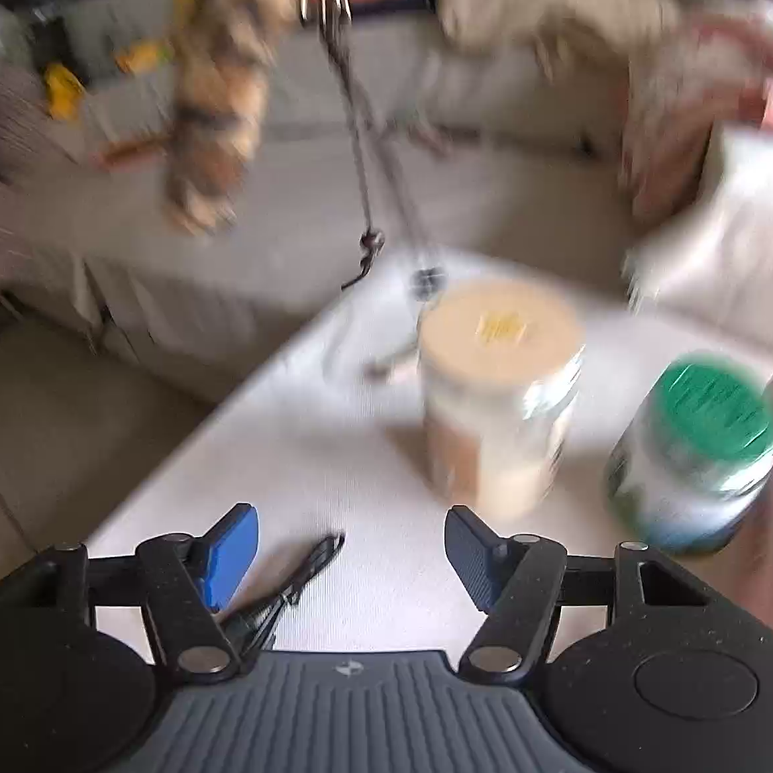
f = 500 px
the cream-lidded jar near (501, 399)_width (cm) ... 6.4
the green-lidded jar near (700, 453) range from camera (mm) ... 158
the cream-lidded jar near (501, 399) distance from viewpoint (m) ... 0.174
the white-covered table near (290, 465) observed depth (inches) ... 11.5
